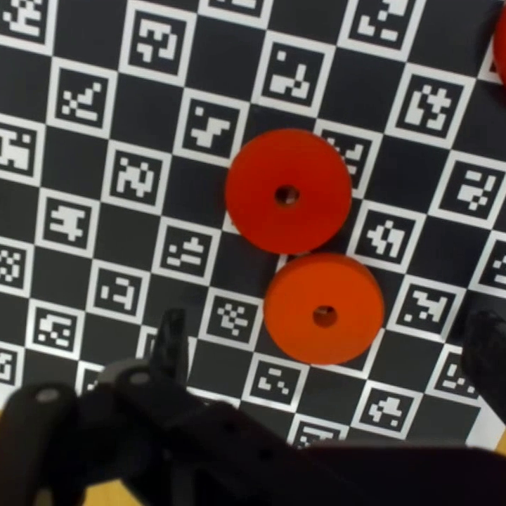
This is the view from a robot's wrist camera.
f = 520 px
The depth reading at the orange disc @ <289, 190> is 0.156 metres.
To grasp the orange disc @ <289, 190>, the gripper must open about 0.036 metres.
